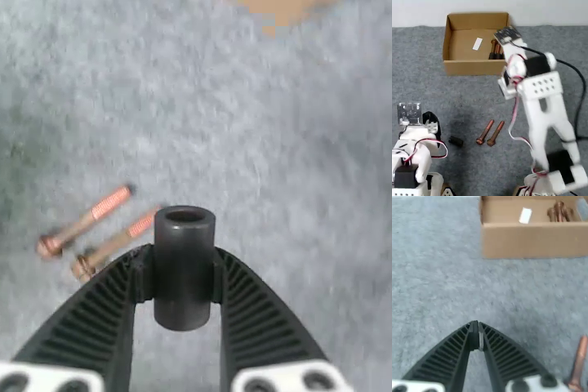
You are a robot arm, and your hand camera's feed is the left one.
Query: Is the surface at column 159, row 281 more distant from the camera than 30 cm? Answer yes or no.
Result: No
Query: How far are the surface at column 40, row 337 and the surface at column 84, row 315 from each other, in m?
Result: approx 0.012 m
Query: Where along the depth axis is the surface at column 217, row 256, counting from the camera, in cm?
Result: 13.0 cm from the camera.
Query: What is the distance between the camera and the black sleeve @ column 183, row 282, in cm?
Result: Its depth is about 12.0 cm.
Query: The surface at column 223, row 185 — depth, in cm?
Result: It's 26.1 cm away.
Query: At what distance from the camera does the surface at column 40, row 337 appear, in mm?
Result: I'd estimate 84 mm.
